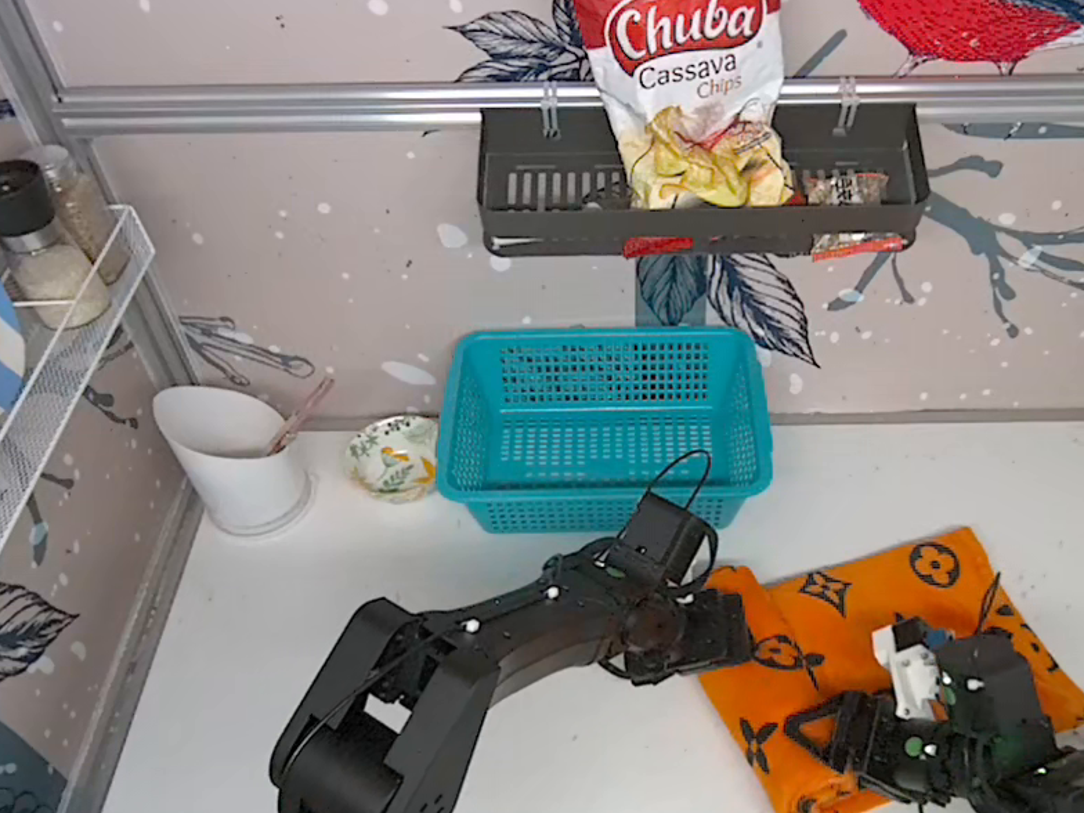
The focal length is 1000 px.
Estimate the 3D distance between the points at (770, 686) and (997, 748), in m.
0.255
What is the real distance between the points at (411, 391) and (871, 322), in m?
0.571
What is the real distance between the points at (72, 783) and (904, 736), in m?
0.802
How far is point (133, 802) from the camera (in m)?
0.938
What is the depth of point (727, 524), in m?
1.118
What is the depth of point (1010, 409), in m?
1.281
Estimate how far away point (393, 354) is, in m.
1.216
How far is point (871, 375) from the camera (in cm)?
124.6
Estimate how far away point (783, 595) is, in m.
1.024
